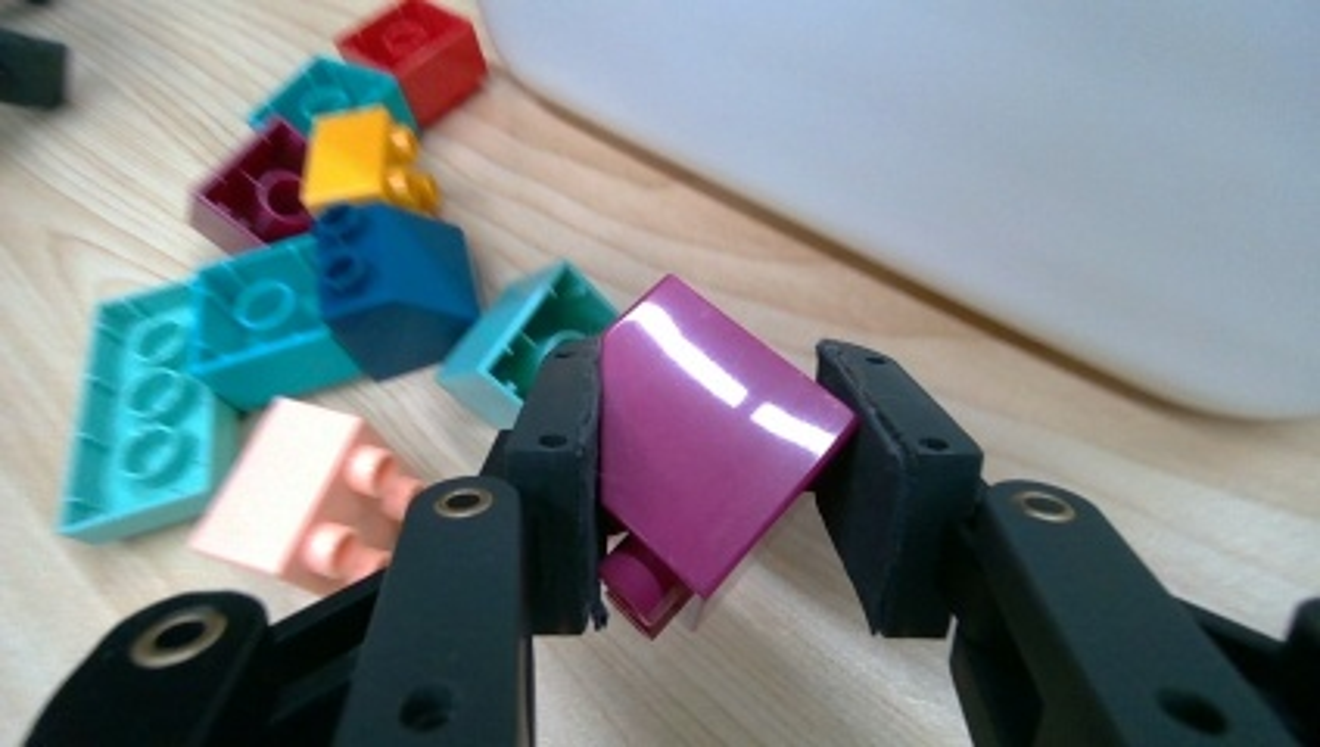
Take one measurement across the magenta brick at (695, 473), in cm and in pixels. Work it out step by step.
Physical size ≈ 2.8 cm
Endpoints: (605, 393), (761, 532)
Size in the image = √((761 − 605)² + (532 − 393)²) = 209 px
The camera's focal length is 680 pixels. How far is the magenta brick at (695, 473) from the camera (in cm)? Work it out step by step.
Distance = focal length × physical size / size in the image = 680 × 2.8 / 209 = 9.1 cm
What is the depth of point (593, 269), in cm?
18.2
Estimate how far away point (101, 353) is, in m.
0.167
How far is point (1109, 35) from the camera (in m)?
0.094
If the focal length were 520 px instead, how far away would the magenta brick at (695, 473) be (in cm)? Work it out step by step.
Distance = focal length × physical size / size in the image = 520 × 2.8 / 209 = 7.0 cm
